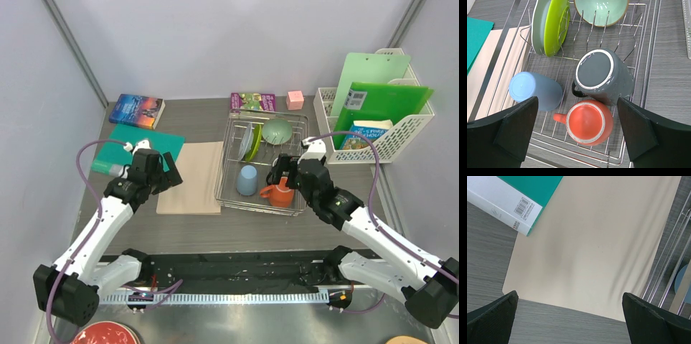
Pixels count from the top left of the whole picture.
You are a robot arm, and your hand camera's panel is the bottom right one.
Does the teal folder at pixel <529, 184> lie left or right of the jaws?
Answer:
Left, I think.
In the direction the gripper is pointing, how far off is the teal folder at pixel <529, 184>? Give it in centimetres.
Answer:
Close to 17.3 cm.
